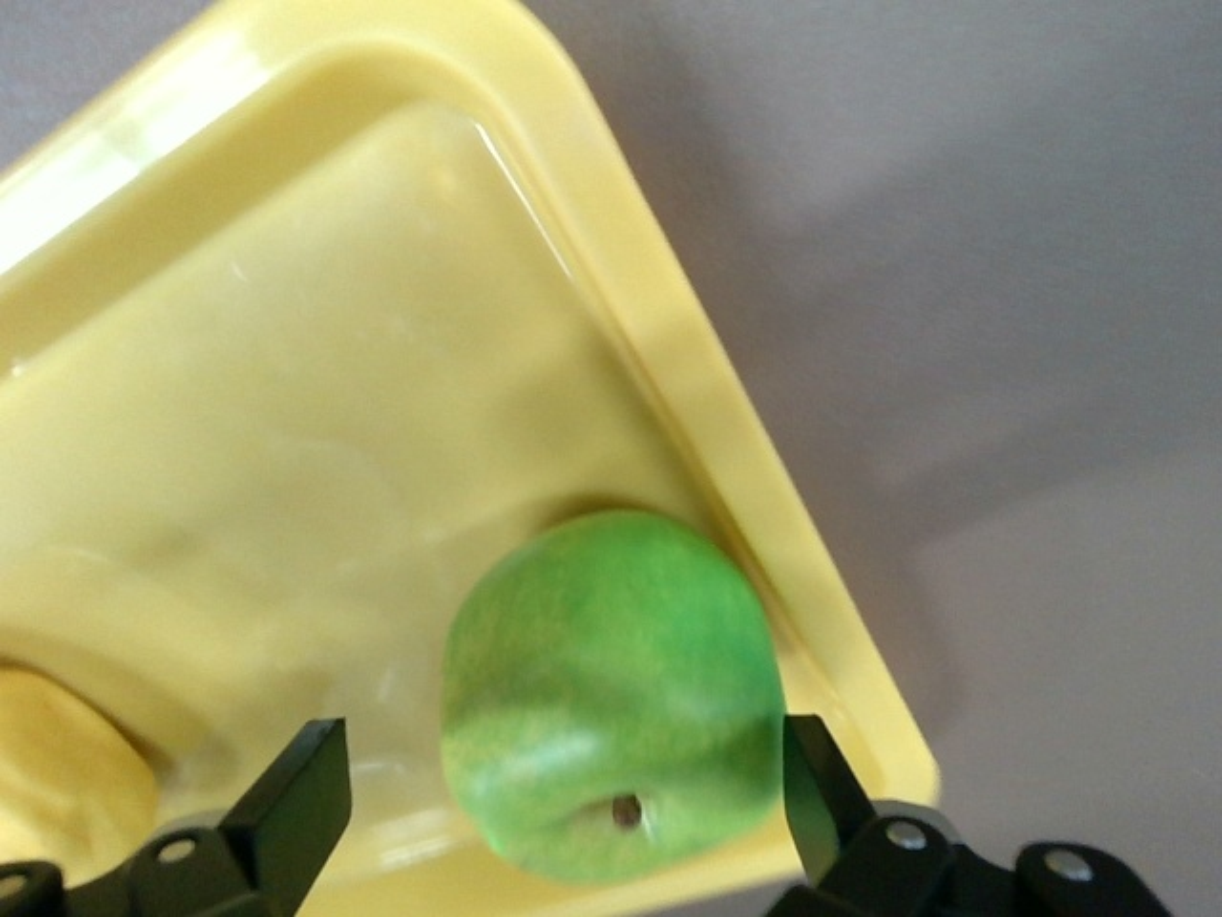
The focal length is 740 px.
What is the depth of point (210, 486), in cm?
19.7
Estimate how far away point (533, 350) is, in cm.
17.1
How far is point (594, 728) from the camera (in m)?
0.14
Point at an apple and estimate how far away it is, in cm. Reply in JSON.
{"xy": [611, 717], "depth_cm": 14.2}
